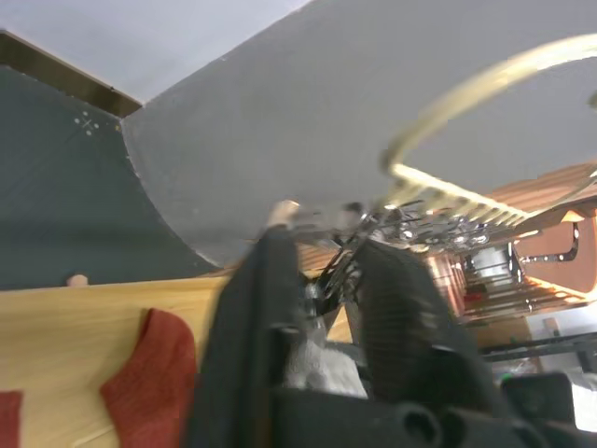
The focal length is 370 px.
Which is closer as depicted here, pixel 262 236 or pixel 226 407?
pixel 226 407

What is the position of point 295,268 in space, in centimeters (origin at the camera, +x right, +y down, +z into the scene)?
(-0.1, 1.0, 7.7)

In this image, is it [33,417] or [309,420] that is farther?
[33,417]

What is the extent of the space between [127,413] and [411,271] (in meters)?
0.270

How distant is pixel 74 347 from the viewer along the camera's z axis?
0.254m

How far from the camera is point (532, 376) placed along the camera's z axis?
6.93 inches

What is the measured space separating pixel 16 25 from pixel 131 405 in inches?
33.63

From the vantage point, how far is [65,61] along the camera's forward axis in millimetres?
878

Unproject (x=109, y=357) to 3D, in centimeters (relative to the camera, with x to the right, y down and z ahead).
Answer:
(-14.2, 10.3, 27.2)

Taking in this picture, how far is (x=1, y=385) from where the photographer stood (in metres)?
0.215

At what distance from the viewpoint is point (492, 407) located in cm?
6.0

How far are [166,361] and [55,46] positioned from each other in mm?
854

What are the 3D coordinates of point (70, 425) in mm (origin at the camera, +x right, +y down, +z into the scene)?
(-147, 132, 232)

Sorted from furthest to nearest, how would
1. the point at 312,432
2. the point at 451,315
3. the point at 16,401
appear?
1. the point at 16,401
2. the point at 451,315
3. the point at 312,432

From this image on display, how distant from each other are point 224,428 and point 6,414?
0.238 meters

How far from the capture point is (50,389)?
232mm

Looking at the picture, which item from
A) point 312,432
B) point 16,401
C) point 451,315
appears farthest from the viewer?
point 16,401

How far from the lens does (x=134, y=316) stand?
0.309m

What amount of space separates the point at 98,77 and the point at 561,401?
114.1cm

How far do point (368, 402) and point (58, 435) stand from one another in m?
0.256

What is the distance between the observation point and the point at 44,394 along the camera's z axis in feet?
0.749

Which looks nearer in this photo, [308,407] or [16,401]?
[308,407]

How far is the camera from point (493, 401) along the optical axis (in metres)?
0.061
